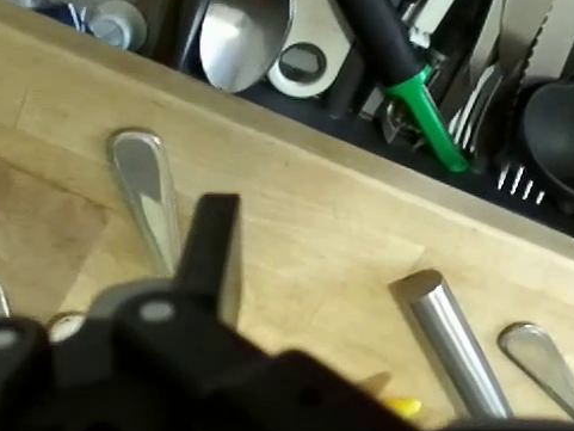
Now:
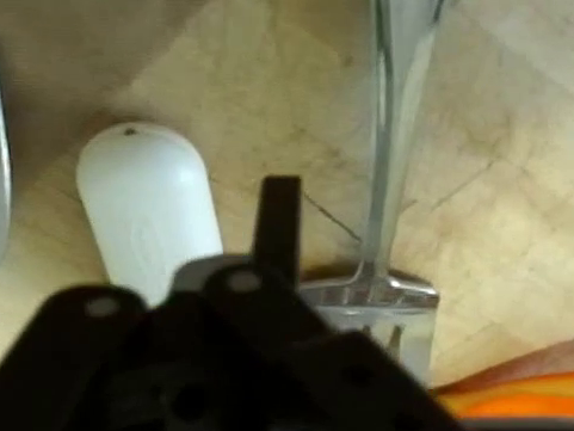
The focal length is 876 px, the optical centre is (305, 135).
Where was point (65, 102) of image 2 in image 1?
[39, 312]
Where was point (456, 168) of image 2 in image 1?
hidden
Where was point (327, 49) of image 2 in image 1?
[143, 267]
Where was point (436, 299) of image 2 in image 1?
hidden
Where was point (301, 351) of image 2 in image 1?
on the gripper
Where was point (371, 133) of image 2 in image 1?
hidden
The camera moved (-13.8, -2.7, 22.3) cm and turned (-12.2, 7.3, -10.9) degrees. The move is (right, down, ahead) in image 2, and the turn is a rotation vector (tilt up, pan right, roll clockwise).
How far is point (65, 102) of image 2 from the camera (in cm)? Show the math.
Match in image 1: (39, 312)
Lens distortion: small
Without the rotation = (39, 312) rotated by (12.2, -7.3, 10.9) degrees = (-96, 62)
Parallax in x = -96 - 65 = -161 px
Pixels from centre = -96 - 305 = -401 px
Depth = (focal length · move right - pixels from centre · move ahead) / parallax = (876 · (-13.8) - (-401) · 22.3) / (-161) = (-12088.8 - (-8942.3)) / (-161) = -3146.5 / (-161) = 19.5 cm
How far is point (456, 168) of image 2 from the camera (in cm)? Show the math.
Match in image 1: hidden, so can't triangulate
Depth by eye ≈ 21.0 cm
